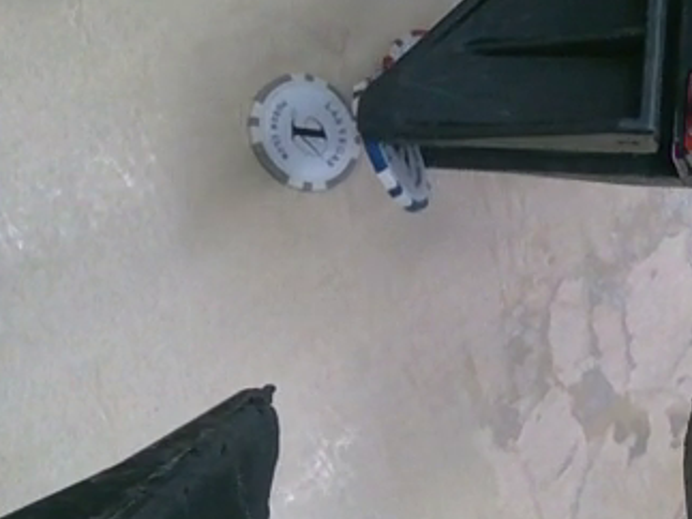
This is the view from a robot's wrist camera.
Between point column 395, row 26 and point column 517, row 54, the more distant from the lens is point column 395, row 26.
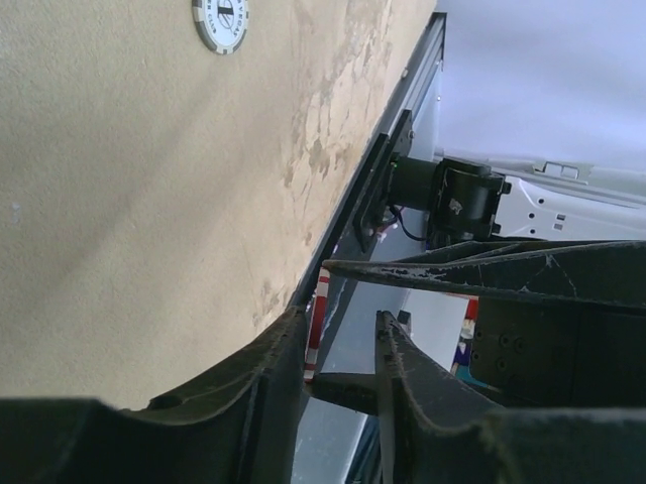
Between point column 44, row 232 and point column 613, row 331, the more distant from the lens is point column 44, row 232.
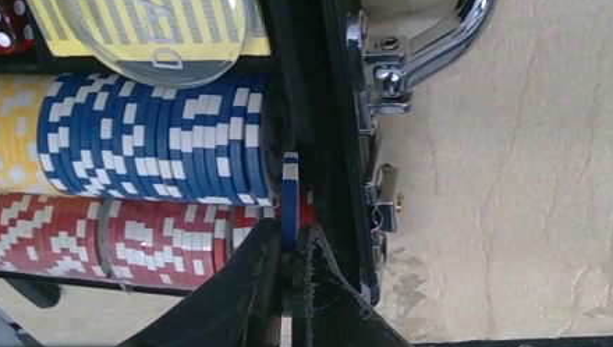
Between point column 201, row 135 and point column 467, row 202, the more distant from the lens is point column 467, row 202.
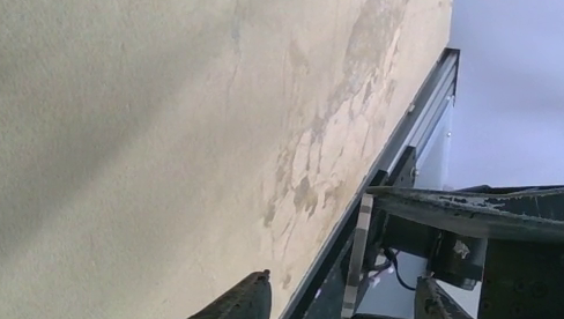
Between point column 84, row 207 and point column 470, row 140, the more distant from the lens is point column 470, row 140.
